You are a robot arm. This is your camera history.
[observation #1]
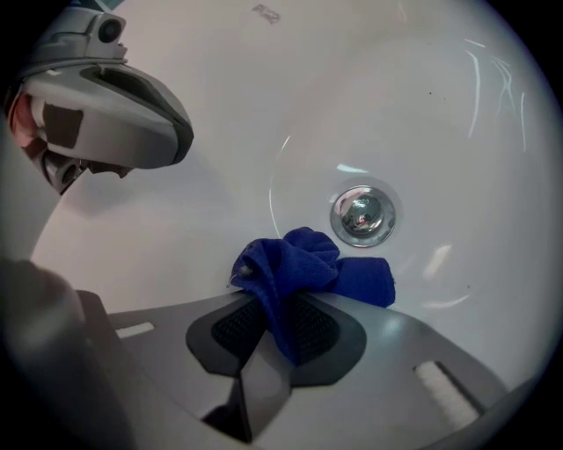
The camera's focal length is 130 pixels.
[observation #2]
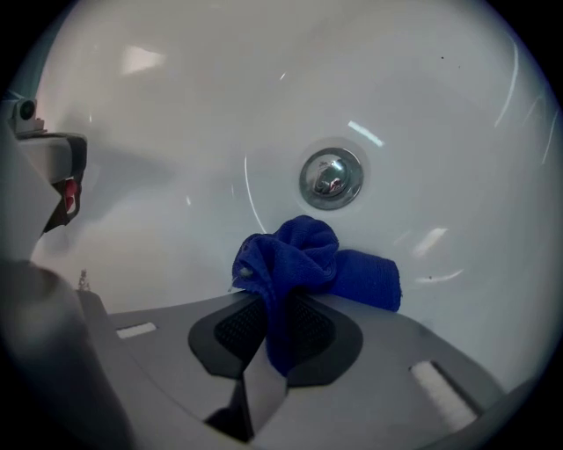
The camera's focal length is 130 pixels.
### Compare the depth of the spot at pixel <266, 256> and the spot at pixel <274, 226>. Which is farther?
the spot at pixel <274, 226>

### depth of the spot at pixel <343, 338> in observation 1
4.8 centimetres

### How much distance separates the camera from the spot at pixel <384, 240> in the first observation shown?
13.9 centimetres

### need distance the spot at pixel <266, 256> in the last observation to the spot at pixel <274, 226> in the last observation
8.3 centimetres

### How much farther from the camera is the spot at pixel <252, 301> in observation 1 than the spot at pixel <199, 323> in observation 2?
3.3 centimetres

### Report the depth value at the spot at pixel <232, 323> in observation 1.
6.8 centimetres

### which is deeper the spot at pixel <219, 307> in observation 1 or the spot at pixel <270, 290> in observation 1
the spot at pixel <270, 290> in observation 1

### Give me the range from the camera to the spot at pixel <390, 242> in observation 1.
13.4 centimetres

